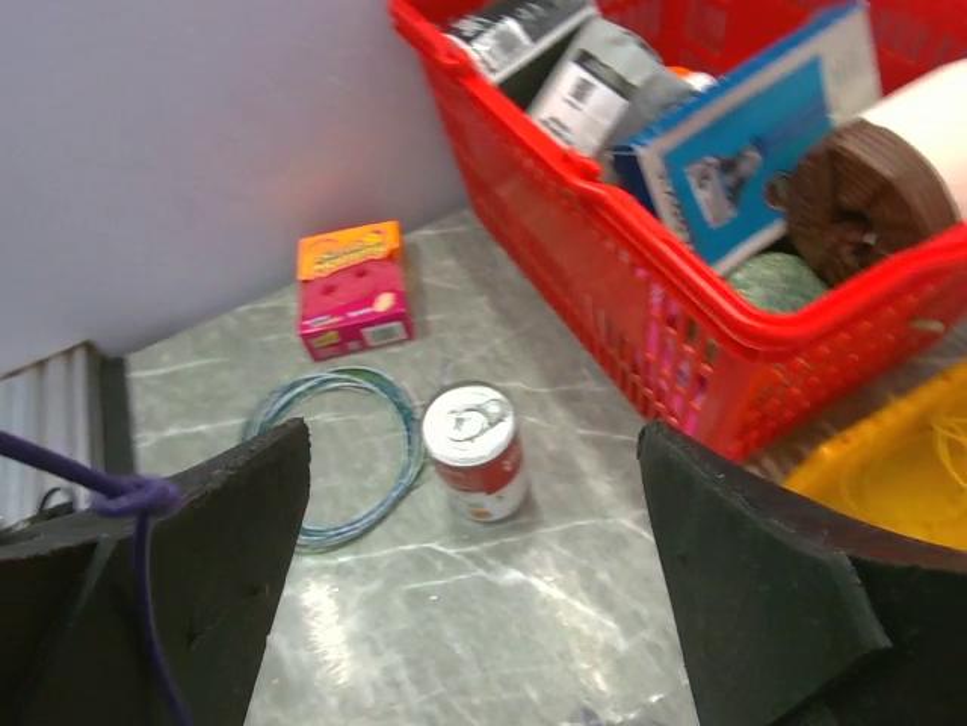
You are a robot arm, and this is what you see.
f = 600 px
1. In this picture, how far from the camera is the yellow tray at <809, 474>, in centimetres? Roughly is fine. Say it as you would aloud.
Thirty-nine centimetres
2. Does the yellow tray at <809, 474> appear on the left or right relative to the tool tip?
Right
